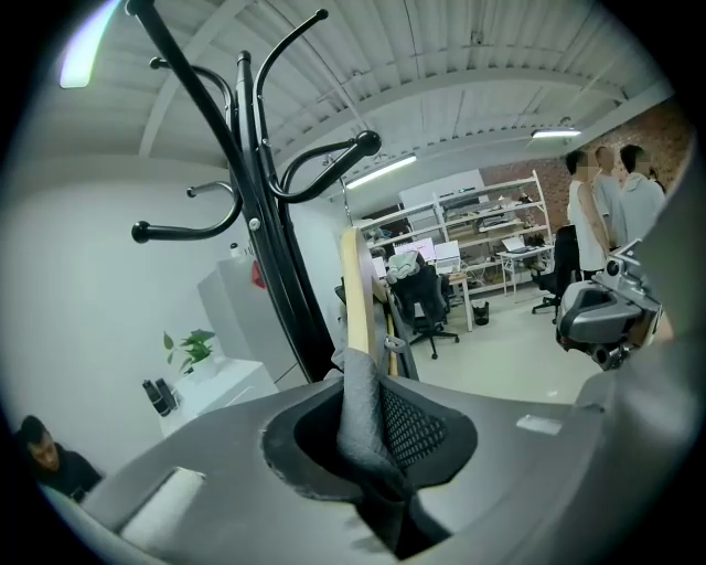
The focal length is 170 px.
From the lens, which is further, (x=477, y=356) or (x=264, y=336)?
(x=477, y=356)

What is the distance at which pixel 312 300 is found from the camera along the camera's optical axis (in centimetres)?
17.6

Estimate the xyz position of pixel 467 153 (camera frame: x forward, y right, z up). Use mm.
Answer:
(2136, 1974, 2308)

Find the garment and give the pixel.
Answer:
[359,425]

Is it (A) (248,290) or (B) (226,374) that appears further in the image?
(A) (248,290)

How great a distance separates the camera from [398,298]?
174.9 cm

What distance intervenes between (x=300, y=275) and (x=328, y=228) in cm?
274.6

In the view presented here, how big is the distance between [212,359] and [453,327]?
7.689 feet

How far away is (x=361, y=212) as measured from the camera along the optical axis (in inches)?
136.12

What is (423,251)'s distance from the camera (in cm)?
223.5

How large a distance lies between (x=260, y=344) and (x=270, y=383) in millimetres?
439

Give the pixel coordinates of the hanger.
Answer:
(356,292)

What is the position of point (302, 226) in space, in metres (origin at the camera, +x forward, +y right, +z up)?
(2.032, -0.671, 0.754)

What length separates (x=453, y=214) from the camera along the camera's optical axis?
228.8 centimetres

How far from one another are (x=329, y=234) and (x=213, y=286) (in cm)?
208.3

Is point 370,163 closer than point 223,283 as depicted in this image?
No

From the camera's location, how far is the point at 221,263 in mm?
781

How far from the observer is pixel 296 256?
16.6cm

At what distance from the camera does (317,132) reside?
52.93 inches
